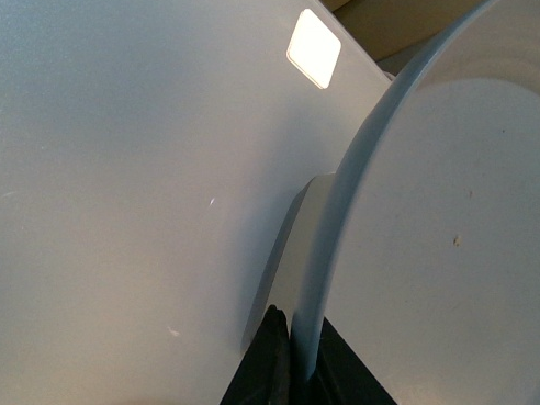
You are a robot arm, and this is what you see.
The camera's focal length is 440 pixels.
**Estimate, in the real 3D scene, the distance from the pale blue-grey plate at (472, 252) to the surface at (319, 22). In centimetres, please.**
about 51 centimetres

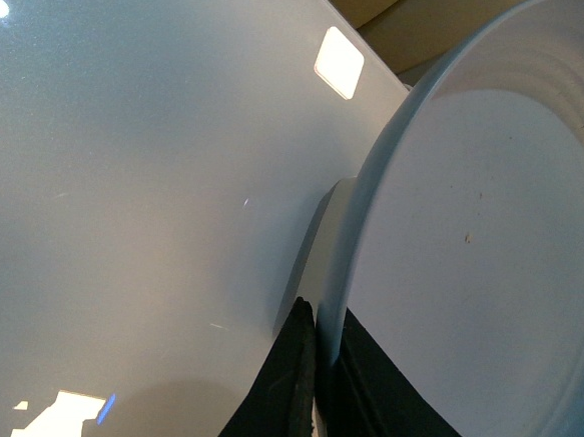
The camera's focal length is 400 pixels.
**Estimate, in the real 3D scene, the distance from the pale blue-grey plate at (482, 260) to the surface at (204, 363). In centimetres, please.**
about 34 centimetres

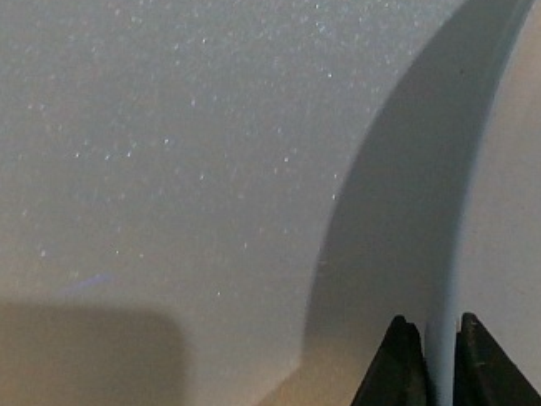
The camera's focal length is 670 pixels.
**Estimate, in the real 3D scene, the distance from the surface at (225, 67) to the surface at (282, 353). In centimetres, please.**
about 5 centimetres

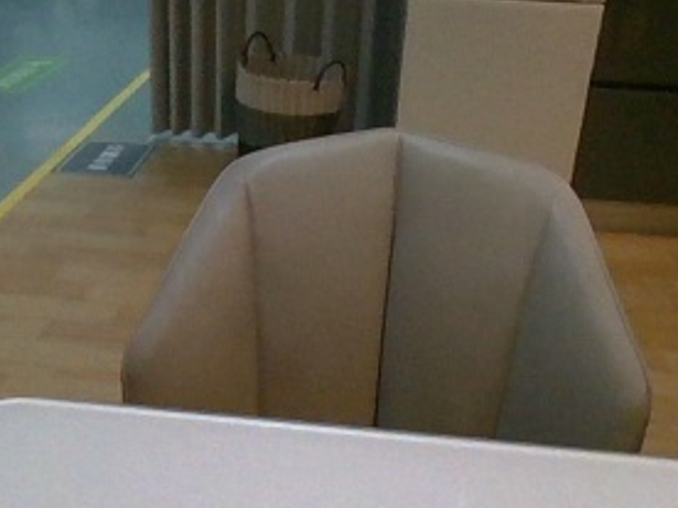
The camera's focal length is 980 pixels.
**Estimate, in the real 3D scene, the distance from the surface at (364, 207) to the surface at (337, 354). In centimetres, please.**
about 14 centimetres

